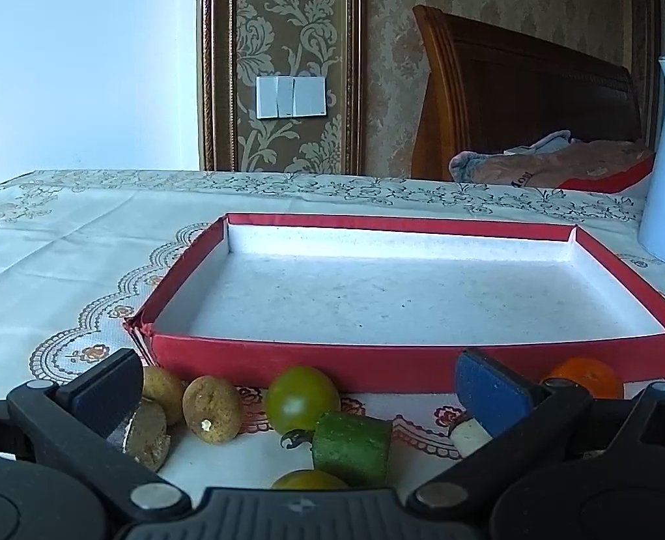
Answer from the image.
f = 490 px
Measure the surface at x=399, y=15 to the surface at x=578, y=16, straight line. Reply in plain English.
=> distance from the surface at x=399, y=15 to the surface at x=578, y=16 is roughly 1.209 metres
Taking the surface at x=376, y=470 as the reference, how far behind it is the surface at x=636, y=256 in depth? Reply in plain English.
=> Relative to the camera, the surface at x=636, y=256 is deeper than the surface at x=376, y=470 by 0.262 metres.
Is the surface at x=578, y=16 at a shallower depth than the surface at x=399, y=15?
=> no
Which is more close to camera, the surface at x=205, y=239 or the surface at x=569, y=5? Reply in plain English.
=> Weighing the surface at x=205, y=239 against the surface at x=569, y=5 for camera distance, the nearer is the surface at x=205, y=239.
